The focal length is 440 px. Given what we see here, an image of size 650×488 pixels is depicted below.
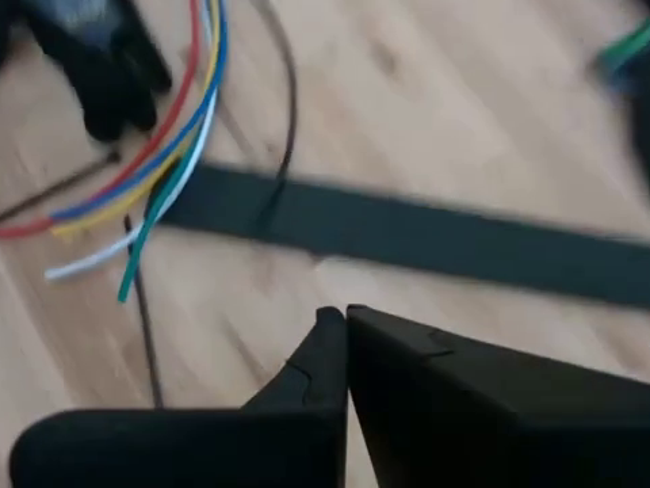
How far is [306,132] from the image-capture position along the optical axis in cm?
32.6

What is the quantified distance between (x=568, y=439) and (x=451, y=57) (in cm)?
37.0

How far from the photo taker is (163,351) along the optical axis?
275 millimetres

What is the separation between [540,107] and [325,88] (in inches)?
6.73

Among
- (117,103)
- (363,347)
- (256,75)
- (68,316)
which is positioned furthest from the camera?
(256,75)

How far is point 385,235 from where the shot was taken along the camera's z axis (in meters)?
0.309

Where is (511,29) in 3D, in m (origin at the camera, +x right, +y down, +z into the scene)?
(0.154, -0.178, 0.370)

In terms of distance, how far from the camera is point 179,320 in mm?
282

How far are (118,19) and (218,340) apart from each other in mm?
253

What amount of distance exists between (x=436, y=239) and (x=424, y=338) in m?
0.240

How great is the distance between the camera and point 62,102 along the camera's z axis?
0.313 meters

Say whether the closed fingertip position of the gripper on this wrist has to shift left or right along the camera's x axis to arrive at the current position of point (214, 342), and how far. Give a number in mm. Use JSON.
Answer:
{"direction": "left", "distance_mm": 77}

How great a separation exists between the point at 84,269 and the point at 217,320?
3.77 inches

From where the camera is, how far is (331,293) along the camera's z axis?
0.297 meters

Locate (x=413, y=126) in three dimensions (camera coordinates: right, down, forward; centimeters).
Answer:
(6.7, -8.9, 33.7)

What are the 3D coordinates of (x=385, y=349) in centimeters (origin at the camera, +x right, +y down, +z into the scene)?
(1.1, 1.9, 8.0)

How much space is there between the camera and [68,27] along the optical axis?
315mm

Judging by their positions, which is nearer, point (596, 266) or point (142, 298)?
point (142, 298)

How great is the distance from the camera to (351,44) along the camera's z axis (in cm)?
35.1

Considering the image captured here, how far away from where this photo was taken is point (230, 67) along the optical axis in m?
0.335

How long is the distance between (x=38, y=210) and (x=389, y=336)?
29.7cm

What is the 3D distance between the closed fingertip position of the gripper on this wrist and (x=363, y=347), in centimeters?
2.0

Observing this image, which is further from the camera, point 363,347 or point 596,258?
point 596,258

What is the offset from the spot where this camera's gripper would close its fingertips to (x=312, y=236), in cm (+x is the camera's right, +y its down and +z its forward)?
(-1.4, -2.4, 19.3)

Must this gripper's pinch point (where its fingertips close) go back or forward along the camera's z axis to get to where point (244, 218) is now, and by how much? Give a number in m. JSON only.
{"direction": "forward", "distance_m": 0.191}

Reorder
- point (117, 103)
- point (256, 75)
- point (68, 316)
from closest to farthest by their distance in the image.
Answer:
point (68, 316)
point (117, 103)
point (256, 75)

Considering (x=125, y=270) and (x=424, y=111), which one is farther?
(x=424, y=111)
